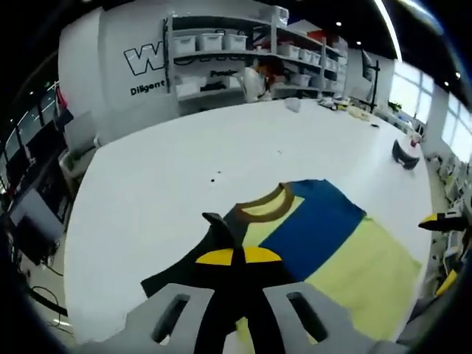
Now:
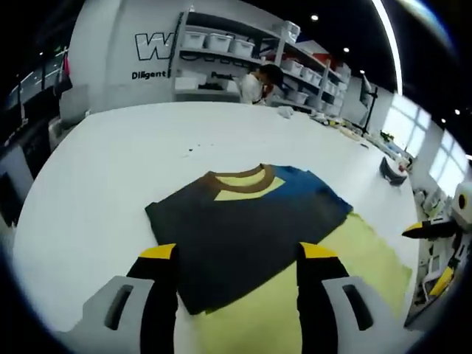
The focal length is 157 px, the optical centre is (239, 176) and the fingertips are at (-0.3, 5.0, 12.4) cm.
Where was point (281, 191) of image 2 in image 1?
[301, 210]
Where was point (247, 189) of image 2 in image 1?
[272, 215]
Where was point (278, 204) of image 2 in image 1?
[300, 226]
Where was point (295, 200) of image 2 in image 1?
[314, 217]
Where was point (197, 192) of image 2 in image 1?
[229, 229]
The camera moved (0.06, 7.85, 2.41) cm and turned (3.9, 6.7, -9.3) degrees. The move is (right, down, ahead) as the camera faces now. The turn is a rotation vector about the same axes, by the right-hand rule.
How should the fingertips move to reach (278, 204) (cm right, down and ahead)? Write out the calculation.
Match in image 1: (300, 226)
Lens distortion: too large to triangulate
Estimated depth ≈ 24.2 cm
Right of the camera ≈ 6.2 cm
Down from the camera ≈ 4.4 cm
From the fingertips = (right, down, depth) − fingertips = (6.2, 4.4, 24.2) − (-0.3, 5.0, 12.4) = (6.5, -0.6, 11.8) cm
Would closing now pinch that exact spot? no
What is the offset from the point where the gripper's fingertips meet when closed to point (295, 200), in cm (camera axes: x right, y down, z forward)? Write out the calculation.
Match in image 1: (314, 217)
Lens distortion: too large to triangulate
Estimated depth ≈ 25.7 cm
Right of the camera ≈ 9.6 cm
Down from the camera ≈ 4.0 cm
From the fingertips = (right, down, depth) − fingertips = (9.6, 4.0, 25.7) − (-0.3, 5.0, 12.4) = (9.9, -1.0, 13.3) cm
Would closing now pinch that exact spot? no
